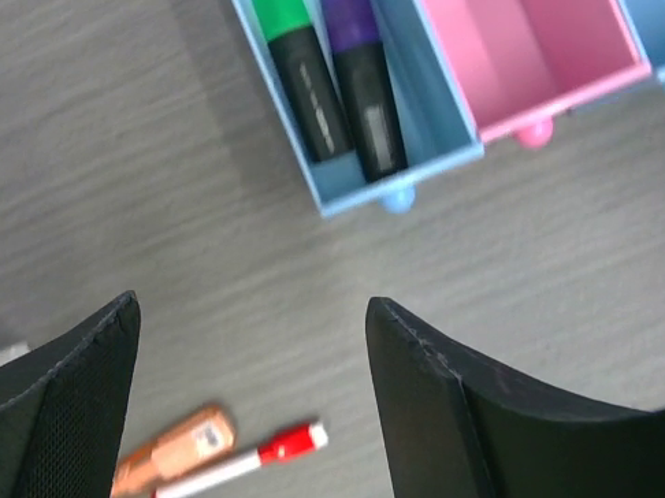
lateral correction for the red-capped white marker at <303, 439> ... right
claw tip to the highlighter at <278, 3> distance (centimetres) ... 20.1
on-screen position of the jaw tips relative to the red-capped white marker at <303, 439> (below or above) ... above
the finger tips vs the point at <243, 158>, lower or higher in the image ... lower
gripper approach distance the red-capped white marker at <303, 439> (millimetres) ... 25
